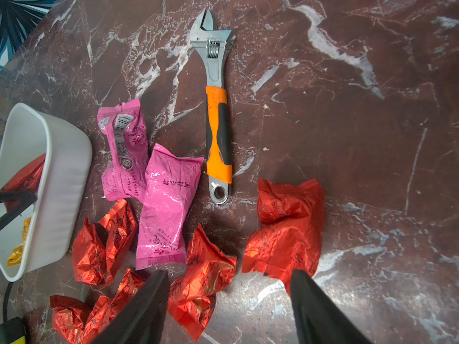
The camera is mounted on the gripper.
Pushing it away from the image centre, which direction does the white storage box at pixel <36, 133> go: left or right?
left

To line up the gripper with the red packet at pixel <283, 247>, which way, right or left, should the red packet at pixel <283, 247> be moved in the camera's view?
left

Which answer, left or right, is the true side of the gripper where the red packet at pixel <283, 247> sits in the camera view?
right

